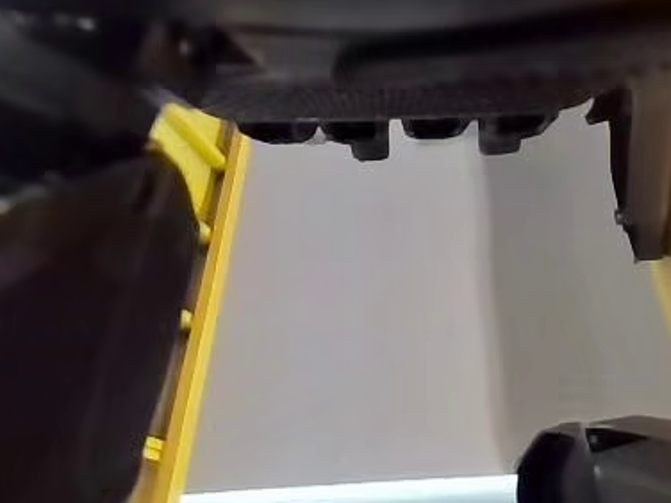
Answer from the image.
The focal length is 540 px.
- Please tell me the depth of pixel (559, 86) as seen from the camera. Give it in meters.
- 0.062 m
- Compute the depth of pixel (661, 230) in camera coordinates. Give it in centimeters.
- 51.5 cm
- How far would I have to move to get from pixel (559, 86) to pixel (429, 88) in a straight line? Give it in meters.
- 0.015 m
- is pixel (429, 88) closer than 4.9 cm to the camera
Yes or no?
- no
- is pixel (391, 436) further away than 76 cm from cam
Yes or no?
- yes
